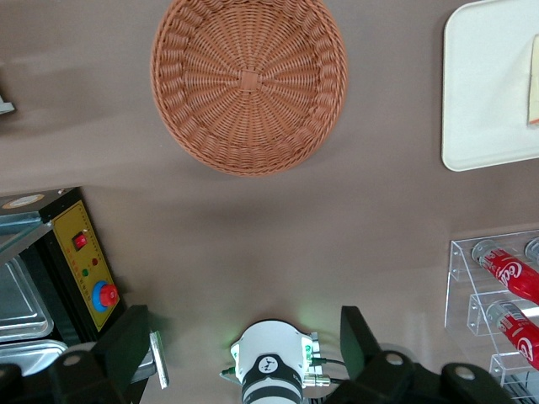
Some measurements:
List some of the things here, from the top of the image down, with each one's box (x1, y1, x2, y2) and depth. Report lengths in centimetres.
1. round wicker basket: [151, 0, 347, 176]; 52.5 cm
2. white tray: [442, 0, 539, 171]; 51.5 cm
3. black toaster oven: [0, 188, 125, 349]; 53.2 cm
4. clear acrylic rack: [445, 230, 539, 403]; 69.9 cm
5. red coca-cola bottle: [472, 240, 539, 305]; 54.7 cm
6. metal tray: [0, 257, 54, 342]; 58.4 cm
7. red coca-cola bottle: [486, 300, 539, 369]; 55.0 cm
8. metal tray: [0, 340, 67, 376]; 60.4 cm

